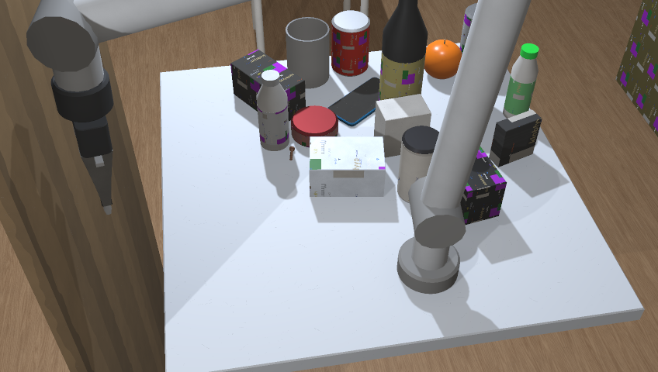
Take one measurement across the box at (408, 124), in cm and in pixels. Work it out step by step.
True size ≈ 10.0 cm
Opposite edges: (374, 130), (430, 121)
Apparent size = √((430 − 374)² + (130 − 121)²) = 57 px
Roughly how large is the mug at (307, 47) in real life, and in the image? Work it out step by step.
True size ≈ 13.5 cm
Opposite edges: (307, 17), (307, 87)
Apparent size = 87 − 17 = 70 px
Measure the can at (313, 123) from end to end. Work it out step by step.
True size ≈ 8.7 cm
Opposite edges: (291, 132), (336, 116)
Apparent size = √((336 − 291)² + (132 − 116)²) = 48 px
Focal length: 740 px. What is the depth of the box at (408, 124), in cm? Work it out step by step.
Distance from the camera = focal length × true size / apparent size = 740 × 10.0 / 57 = 129.8 cm
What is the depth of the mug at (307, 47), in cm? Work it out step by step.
Distance from the camera = focal length × true size / apparent size = 740 × 13.5 / 70 = 142.7 cm
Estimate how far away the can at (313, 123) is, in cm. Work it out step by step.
Distance from the camera = focal length × true size / apparent size = 740 × 8.7 / 48 = 134.1 cm
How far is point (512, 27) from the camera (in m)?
0.799
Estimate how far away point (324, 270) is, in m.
1.133
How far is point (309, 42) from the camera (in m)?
1.375
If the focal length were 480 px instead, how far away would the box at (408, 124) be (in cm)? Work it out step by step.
Distance from the camera = focal length × true size / apparent size = 480 × 10.0 / 57 = 84.2 cm
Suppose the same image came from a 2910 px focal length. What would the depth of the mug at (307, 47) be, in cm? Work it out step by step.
Distance from the camera = focal length × true size / apparent size = 2910 × 13.5 / 70 = 561.2 cm
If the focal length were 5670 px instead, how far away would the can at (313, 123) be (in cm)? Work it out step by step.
Distance from the camera = focal length × true size / apparent size = 5670 × 8.7 / 48 = 1027.7 cm
